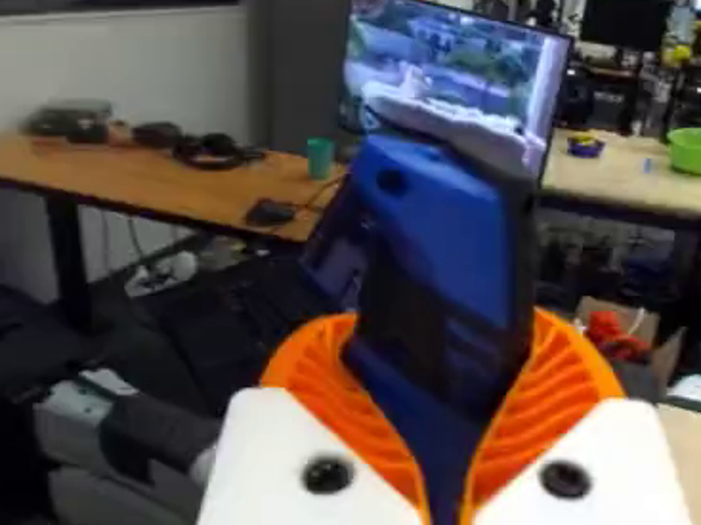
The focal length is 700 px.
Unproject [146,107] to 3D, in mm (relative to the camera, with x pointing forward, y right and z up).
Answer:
(2944, -817, 625)

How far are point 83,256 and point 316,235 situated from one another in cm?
174.0

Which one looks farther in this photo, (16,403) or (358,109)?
(358,109)

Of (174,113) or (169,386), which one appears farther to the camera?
(174,113)

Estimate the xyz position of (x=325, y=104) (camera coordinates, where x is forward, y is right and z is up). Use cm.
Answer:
(336.0, -11.1, 75.1)

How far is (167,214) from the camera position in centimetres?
173.9

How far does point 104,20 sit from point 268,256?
1.832m

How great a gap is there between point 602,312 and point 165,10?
2.370m

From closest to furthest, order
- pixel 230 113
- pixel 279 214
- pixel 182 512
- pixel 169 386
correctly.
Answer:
pixel 182 512, pixel 279 214, pixel 169 386, pixel 230 113

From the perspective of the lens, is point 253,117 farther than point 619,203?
Yes

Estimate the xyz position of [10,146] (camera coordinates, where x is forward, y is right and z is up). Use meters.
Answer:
(2.173, -0.989, 0.341)

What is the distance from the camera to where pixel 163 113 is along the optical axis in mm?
3031

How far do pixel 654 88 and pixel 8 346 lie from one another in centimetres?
439.4

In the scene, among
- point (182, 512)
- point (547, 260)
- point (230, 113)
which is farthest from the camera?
point (230, 113)

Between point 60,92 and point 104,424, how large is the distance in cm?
231.0

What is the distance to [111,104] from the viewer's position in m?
2.557

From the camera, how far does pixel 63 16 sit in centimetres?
250.9

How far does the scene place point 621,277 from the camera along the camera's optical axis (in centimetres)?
268.1

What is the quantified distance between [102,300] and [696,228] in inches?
85.68

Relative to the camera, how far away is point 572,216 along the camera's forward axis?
10.832ft

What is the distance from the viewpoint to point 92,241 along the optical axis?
9.420 feet

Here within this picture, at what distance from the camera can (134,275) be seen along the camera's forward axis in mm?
3049

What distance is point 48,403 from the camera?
541 mm
